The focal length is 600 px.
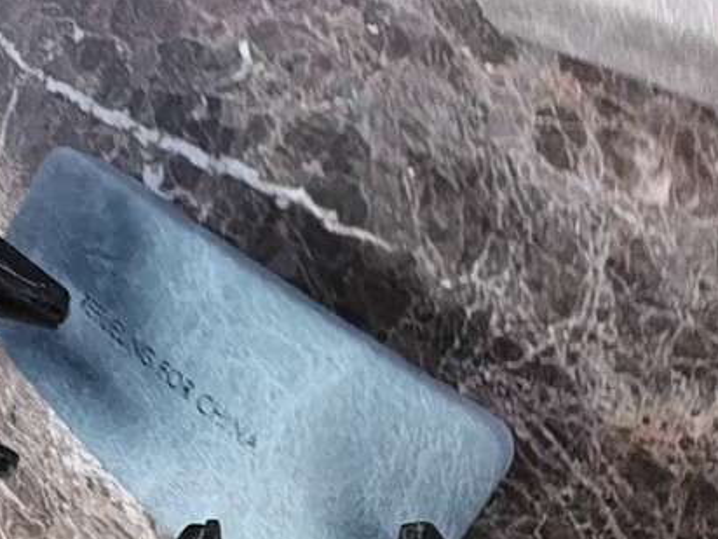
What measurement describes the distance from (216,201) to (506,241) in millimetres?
90

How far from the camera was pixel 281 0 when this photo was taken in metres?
0.191

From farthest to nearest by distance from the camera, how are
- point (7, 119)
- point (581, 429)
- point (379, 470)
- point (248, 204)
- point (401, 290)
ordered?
point (7, 119), point (248, 204), point (401, 290), point (581, 429), point (379, 470)

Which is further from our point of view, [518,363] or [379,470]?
[518,363]

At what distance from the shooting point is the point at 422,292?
15.6 cm

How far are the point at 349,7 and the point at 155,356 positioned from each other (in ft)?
0.406

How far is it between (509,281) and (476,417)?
46 mm

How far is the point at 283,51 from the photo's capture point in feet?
0.611

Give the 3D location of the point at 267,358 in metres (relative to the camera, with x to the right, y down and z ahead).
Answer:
(-0.020, 0.020, 0.129)

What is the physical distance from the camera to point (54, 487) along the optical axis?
18.4cm

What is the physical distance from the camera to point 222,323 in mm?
134

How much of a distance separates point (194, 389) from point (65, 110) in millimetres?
150

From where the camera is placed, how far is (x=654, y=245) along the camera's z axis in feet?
0.453

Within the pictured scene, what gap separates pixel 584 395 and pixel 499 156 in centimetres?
6.6

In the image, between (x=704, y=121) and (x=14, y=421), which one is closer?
(x=704, y=121)

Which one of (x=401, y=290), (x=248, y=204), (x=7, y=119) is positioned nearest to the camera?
(x=401, y=290)

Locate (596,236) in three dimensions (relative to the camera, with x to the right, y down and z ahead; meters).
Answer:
(0.060, -0.008, 0.143)

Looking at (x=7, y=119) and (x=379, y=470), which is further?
(x=7, y=119)

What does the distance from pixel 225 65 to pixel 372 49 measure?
0.174 ft

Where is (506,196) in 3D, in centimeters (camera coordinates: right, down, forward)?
(3.9, -1.9, 15.3)

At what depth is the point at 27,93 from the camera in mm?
231

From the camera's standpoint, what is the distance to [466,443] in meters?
0.112

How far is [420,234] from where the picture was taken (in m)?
0.159
